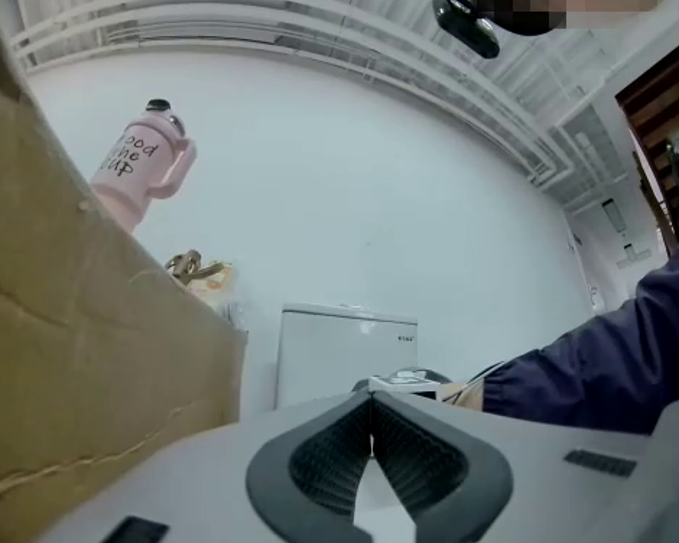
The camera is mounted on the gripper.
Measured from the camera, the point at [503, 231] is 125.2 centimeters away.
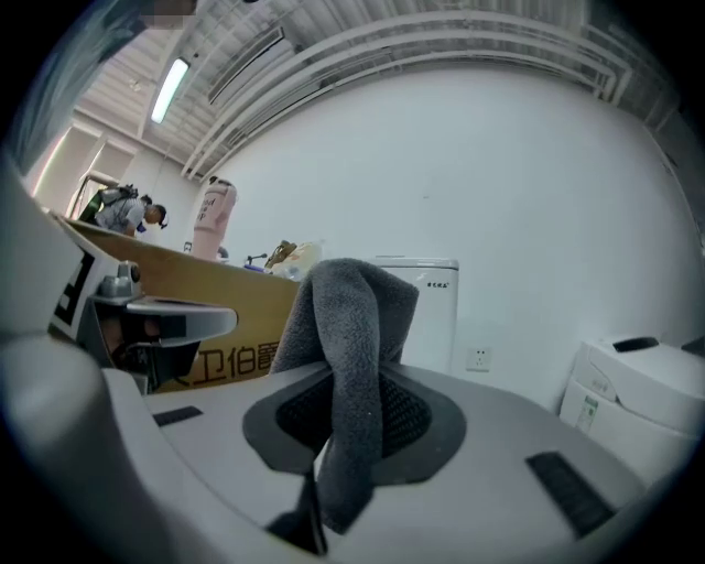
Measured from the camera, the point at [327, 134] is 95.3 centimeters away.
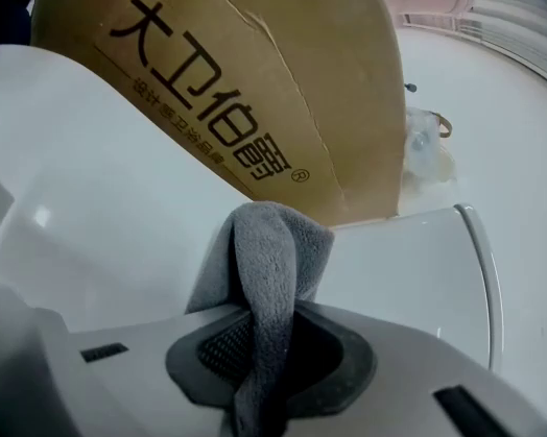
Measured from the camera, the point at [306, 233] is 10.7 centimeters away.
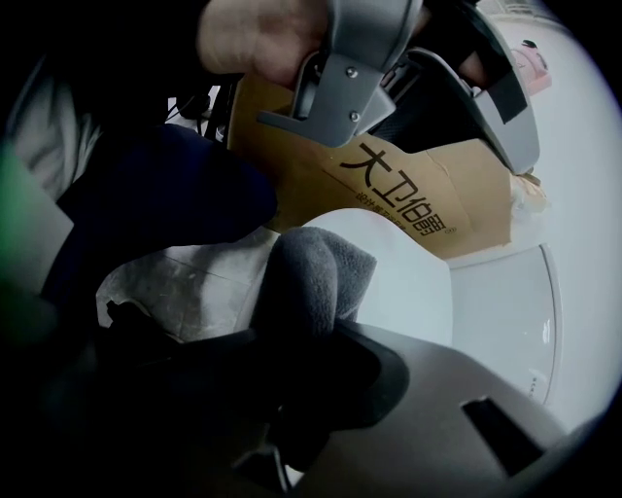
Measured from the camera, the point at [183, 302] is 34.5 centimeters away.
